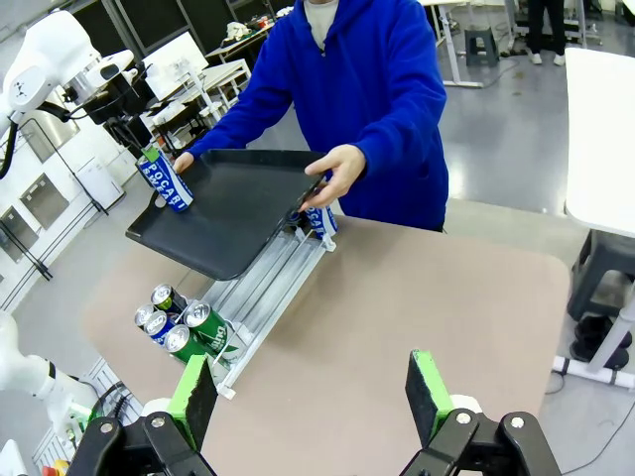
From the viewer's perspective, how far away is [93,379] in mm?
933

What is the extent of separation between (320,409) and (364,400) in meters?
0.071

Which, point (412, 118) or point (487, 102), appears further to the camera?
point (487, 102)

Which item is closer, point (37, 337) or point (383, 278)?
point (383, 278)

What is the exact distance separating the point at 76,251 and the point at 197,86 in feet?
7.407

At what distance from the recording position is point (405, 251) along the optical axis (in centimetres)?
69.4

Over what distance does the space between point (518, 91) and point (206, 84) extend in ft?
9.306

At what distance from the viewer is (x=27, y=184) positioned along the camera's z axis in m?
3.152

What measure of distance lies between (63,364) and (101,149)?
2767mm

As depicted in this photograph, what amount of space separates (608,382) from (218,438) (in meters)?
1.397

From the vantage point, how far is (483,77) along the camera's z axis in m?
2.998

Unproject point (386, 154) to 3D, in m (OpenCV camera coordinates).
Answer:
(0.111, -0.152, 0.569)

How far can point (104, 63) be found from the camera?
1.494 ft

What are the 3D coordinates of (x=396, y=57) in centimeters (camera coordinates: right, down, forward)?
(15.1, -37.0, 62.3)

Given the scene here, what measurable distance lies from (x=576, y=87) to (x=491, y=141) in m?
1.424

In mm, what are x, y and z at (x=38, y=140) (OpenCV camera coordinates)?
(-3217, -1234, 3125)

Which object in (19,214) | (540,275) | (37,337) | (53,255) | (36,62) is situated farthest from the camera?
(53,255)

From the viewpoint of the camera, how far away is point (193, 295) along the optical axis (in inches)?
32.30

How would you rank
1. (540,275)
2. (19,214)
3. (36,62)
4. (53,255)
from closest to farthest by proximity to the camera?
(36,62) → (540,275) → (19,214) → (53,255)

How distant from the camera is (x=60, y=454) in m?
0.764

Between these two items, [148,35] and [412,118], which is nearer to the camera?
[412,118]

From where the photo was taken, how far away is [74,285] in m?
2.945

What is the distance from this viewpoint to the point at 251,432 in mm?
539
